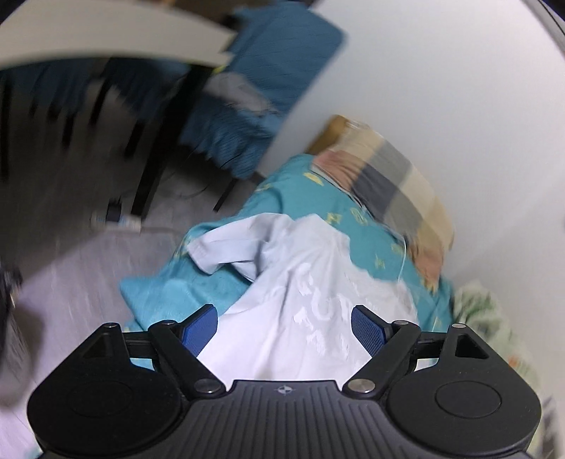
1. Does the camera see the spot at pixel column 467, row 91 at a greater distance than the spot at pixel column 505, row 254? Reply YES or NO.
NO
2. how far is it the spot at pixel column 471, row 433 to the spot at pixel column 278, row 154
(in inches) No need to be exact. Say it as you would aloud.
Fifty-four inches
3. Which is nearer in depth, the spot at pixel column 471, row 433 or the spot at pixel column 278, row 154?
The spot at pixel column 471, row 433
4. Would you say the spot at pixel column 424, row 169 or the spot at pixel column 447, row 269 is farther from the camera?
The spot at pixel column 447, row 269
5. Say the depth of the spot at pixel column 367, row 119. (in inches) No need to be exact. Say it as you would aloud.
Forty-three inches
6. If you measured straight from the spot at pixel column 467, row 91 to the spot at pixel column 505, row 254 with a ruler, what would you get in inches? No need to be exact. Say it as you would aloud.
Thirty-six inches
